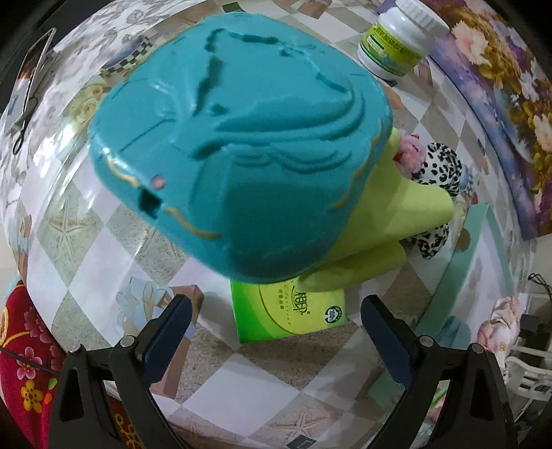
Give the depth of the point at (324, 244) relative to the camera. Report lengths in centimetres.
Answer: 4.7 centimetres
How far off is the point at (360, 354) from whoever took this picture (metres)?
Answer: 0.139 metres
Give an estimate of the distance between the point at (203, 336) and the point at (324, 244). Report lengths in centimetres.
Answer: 11.1 centimetres
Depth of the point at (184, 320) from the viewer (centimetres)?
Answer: 9.8 centimetres
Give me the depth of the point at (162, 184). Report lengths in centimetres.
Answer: 3.9 centimetres
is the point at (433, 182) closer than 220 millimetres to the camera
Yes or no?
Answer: yes
